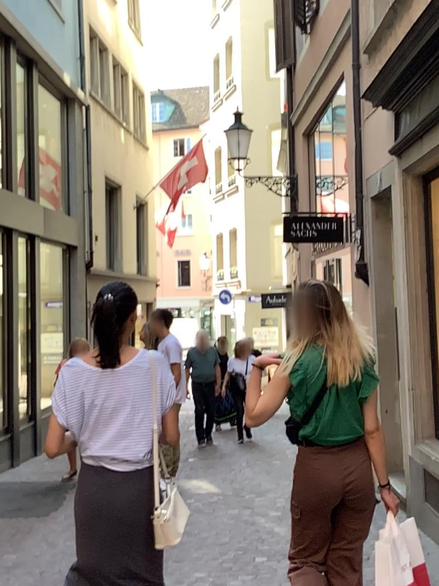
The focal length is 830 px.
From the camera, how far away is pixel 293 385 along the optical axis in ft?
10.8

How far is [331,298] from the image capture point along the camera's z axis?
129 inches

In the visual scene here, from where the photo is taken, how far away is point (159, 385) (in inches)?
125

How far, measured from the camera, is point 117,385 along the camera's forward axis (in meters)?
3.14

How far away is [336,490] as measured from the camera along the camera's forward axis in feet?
10.9

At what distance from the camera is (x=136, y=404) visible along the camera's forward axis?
3.16 meters

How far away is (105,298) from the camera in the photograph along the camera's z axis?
307cm

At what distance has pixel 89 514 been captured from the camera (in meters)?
3.18
